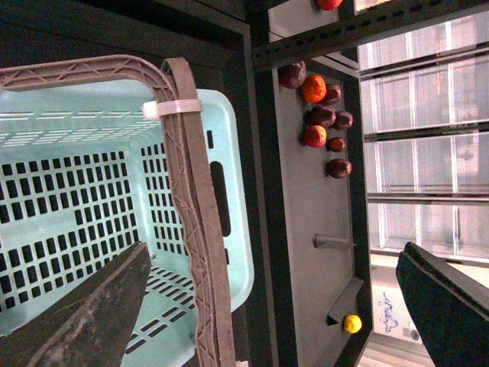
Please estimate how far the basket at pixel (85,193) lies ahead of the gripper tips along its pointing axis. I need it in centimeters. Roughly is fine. Approx. 29 cm.
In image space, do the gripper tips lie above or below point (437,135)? Below.
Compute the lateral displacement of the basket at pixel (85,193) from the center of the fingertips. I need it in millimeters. Left by 231 mm.
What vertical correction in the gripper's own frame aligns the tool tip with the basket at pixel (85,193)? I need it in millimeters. Down by 151 mm.
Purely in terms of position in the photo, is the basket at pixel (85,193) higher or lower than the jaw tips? Higher.
